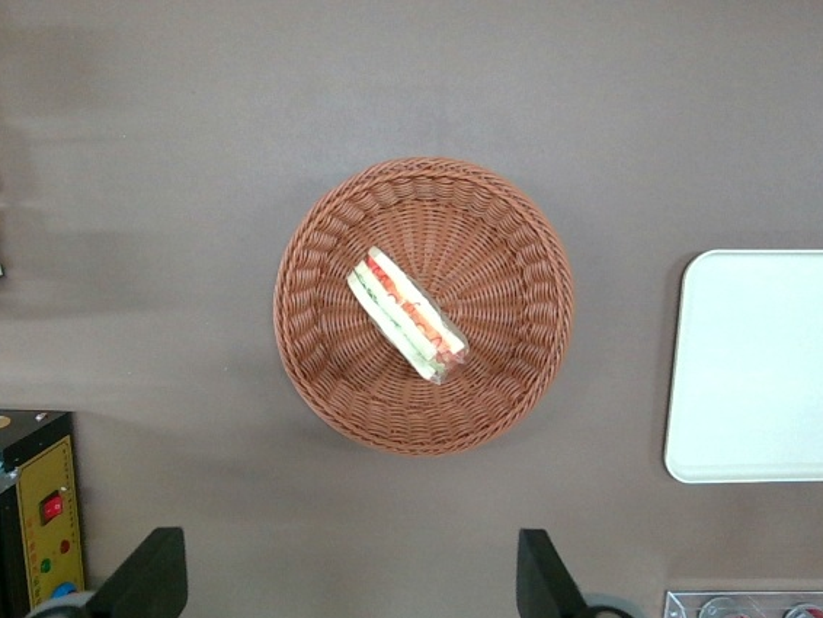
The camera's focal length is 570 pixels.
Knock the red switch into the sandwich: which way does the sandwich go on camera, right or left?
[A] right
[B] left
A
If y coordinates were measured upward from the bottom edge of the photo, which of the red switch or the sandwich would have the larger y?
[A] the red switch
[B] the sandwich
B
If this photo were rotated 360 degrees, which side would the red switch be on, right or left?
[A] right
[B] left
B
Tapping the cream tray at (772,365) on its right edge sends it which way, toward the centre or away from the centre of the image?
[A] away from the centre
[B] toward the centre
B
